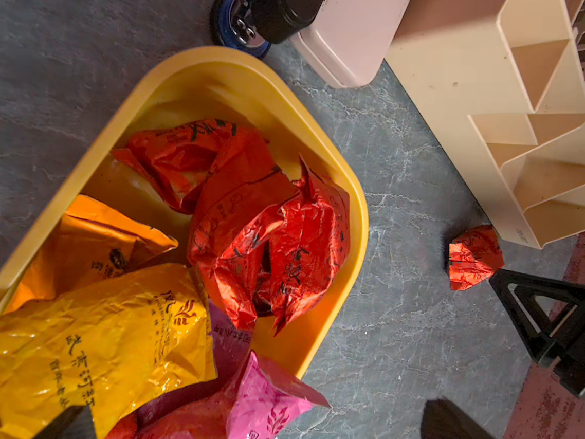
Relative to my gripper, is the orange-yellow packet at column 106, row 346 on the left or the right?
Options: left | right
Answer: left
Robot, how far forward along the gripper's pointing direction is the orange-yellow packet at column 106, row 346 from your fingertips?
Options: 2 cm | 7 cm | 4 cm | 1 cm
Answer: 4 cm
